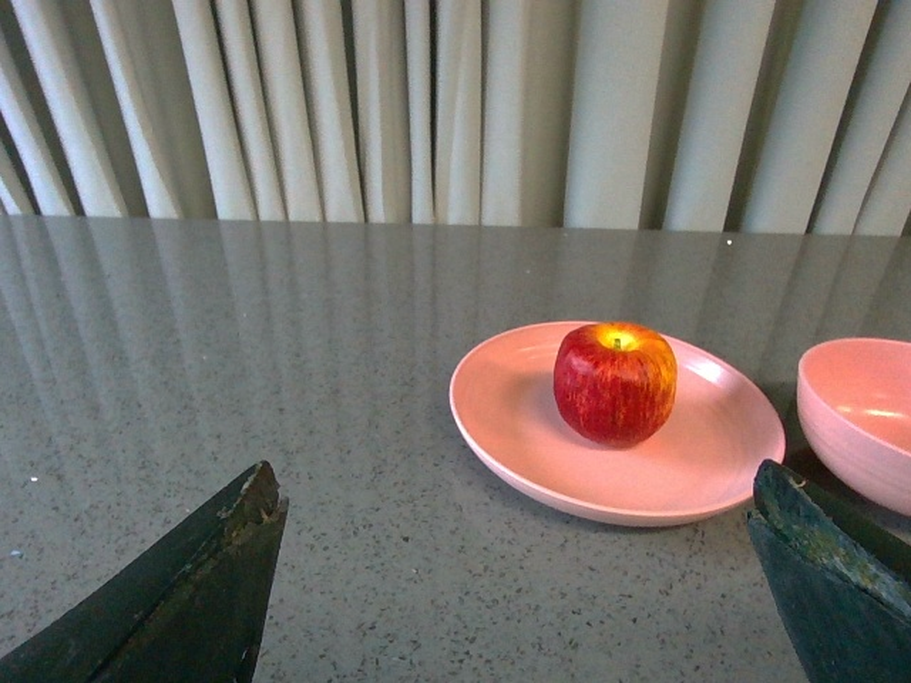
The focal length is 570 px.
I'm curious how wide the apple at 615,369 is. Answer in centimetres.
about 7 centimetres

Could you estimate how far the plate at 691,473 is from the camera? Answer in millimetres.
about 318 millimetres

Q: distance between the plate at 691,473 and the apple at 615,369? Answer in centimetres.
about 8 centimetres

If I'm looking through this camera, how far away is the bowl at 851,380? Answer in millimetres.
about 356 millimetres

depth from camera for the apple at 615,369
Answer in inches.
about 12 inches

